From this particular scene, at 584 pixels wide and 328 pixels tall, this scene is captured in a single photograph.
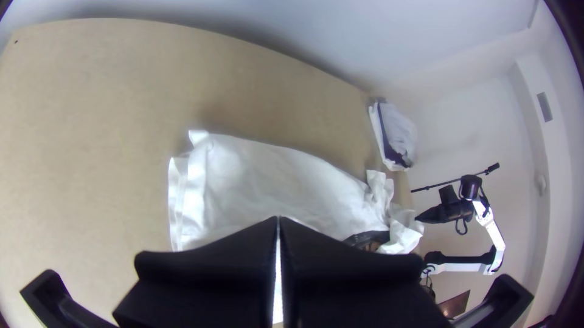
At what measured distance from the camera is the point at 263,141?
292mm

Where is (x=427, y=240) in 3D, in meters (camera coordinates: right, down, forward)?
(1.300, 0.627, 1.402)

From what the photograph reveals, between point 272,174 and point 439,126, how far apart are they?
1.916 m

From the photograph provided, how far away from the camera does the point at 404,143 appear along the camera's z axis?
0.572 meters

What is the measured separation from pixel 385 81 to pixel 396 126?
61.8cm

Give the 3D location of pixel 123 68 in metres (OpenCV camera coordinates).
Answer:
(-0.178, -0.115, 0.172)

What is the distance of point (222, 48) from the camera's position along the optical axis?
28.3cm

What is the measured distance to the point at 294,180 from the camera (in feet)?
0.991

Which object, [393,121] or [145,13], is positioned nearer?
[145,13]

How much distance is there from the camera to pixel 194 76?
0.239 metres

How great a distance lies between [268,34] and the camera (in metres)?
0.546

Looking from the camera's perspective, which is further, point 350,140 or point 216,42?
point 350,140

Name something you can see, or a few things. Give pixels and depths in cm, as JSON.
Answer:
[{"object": "white cloth", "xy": [261, 182], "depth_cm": 27.1}]

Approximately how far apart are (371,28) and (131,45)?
72.3 cm

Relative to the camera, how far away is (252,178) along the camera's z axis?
0.262 m

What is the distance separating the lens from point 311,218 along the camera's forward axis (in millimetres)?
311

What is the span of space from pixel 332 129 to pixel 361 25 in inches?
17.61

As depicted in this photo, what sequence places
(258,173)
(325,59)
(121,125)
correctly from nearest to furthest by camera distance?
(121,125) < (258,173) < (325,59)
